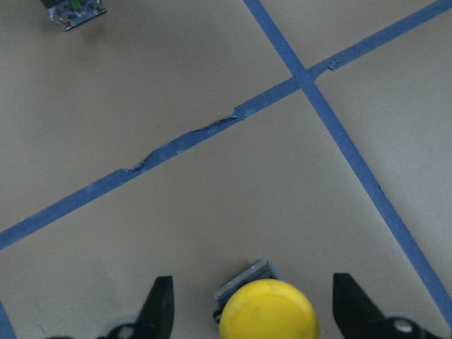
- the yellow button @ [267, 308] depth estimate: 0.131 meters
- the yellow button @ [267, 308] offset left or right: Right by 0.004 meters
